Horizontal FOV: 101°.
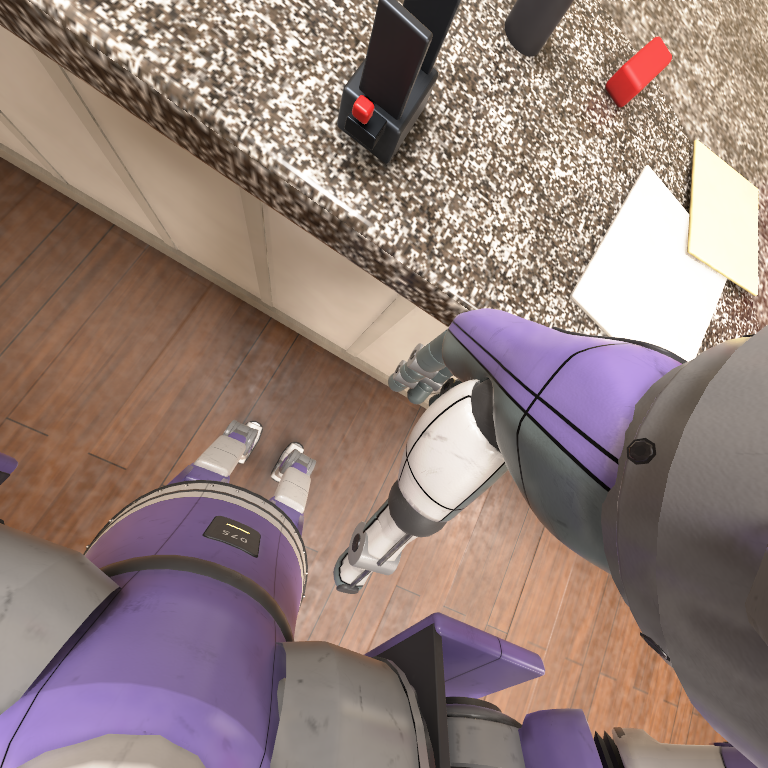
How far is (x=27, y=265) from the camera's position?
1.186 m

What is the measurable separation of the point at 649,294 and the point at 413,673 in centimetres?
61.3

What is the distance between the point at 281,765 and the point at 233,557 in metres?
0.160

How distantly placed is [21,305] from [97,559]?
152.1cm

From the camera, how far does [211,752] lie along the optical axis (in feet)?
0.360

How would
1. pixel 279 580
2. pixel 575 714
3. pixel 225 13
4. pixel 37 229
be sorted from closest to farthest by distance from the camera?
pixel 575 714
pixel 279 580
pixel 225 13
pixel 37 229

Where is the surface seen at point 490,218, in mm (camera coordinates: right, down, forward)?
(148, -231, 438)

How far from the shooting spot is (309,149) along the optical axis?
14.45 inches

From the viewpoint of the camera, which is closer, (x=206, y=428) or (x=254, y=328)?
(x=206, y=428)

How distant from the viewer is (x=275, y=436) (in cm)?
139.2

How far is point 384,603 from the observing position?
1.466 m

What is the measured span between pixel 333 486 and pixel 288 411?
0.402 meters

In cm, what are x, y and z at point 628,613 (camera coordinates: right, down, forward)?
(147.9, 138.8, 189.9)

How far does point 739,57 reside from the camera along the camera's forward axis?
0.688m

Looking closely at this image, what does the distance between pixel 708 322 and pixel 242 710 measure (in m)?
0.794

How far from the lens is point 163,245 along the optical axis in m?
1.241

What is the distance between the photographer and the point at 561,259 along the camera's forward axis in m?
0.471

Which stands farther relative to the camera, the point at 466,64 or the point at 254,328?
the point at 254,328

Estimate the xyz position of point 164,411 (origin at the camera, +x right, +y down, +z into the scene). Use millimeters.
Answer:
(-891, 112, 1274)

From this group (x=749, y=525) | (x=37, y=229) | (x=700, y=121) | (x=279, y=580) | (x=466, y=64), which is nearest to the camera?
(x=749, y=525)

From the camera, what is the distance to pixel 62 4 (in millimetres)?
306

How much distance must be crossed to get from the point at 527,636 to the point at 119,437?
217.4 cm

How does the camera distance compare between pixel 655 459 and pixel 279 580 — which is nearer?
pixel 655 459
